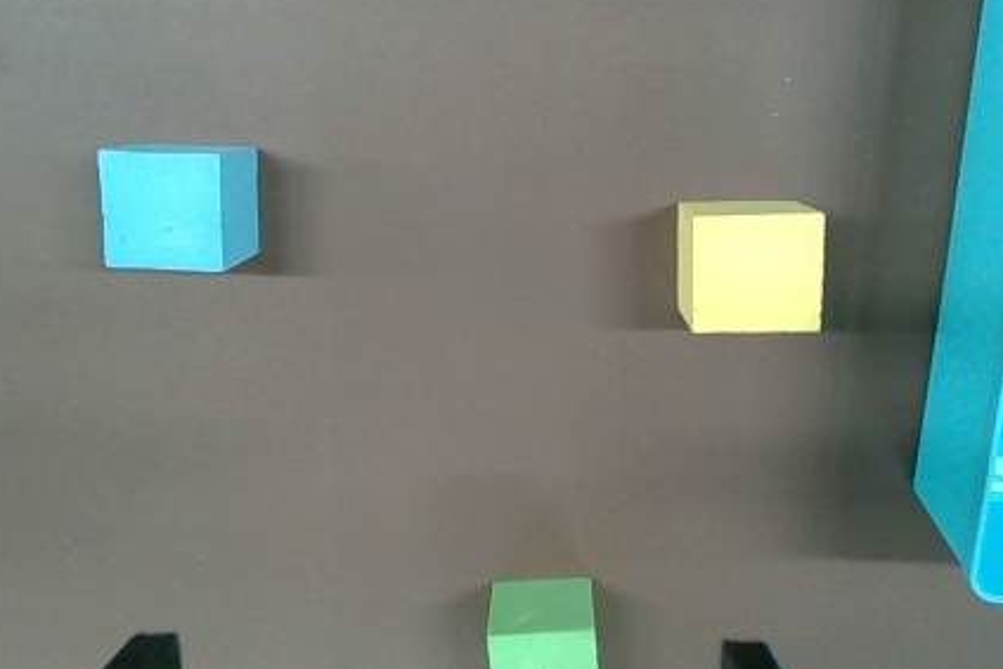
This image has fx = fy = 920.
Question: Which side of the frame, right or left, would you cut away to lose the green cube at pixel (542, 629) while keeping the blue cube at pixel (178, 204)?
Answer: right

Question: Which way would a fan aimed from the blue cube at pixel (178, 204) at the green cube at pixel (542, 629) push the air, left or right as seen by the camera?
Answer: right

